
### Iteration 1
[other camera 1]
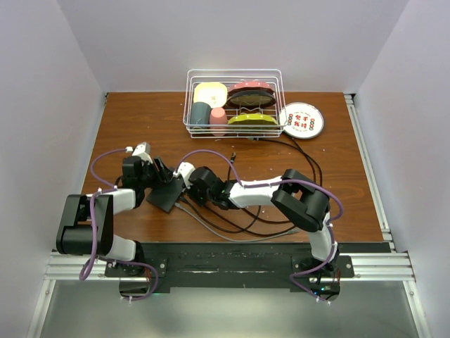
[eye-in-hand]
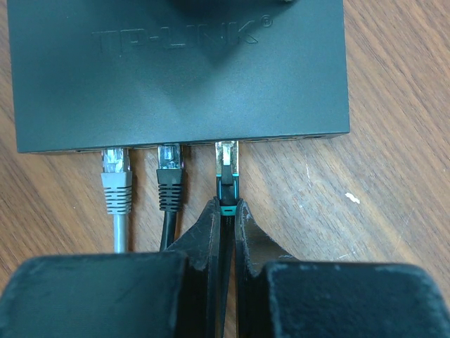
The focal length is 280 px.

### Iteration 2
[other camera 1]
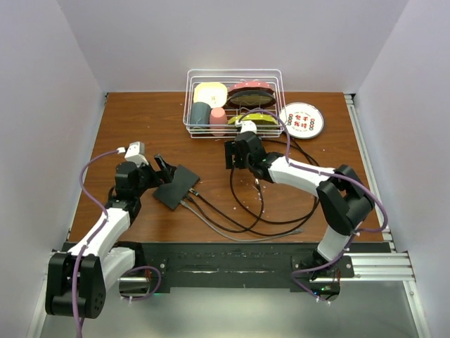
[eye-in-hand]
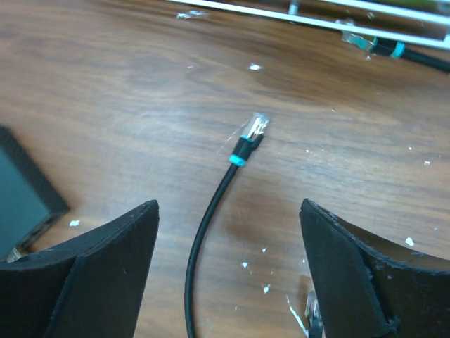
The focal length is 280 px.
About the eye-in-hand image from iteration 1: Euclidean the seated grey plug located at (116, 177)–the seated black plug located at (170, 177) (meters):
0.03
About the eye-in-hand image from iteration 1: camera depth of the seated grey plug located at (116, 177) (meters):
0.14
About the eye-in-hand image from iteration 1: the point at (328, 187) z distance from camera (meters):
0.15
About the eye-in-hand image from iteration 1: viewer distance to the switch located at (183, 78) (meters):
0.13
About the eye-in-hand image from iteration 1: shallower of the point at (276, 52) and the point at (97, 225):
point at (276, 52)
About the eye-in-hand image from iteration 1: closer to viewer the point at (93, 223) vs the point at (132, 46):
point at (132, 46)
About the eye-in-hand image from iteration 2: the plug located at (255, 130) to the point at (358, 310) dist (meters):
0.16
